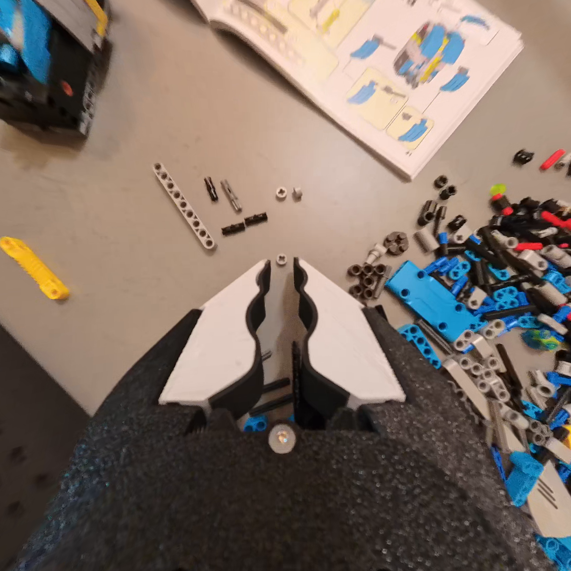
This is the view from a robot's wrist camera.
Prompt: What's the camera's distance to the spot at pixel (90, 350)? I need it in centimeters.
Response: 16.5 centimeters

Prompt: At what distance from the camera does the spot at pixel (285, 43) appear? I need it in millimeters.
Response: 163 millimeters

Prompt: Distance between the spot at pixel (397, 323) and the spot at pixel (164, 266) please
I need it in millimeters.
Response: 167 millimeters

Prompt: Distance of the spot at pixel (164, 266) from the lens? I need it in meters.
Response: 0.168 meters

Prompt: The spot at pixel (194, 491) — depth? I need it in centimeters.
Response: 4.4 centimeters

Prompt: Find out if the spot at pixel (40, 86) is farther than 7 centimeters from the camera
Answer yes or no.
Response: Yes

